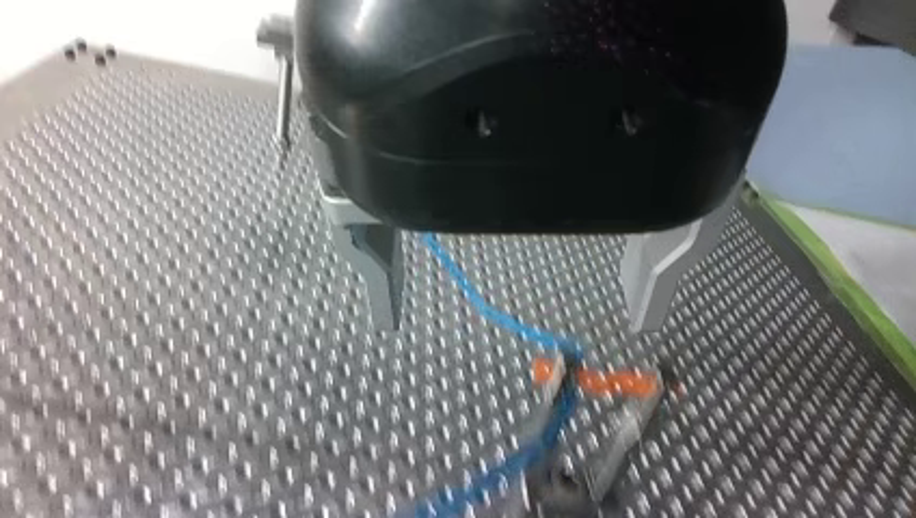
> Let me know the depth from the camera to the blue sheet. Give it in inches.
I'd say 43.5 inches.
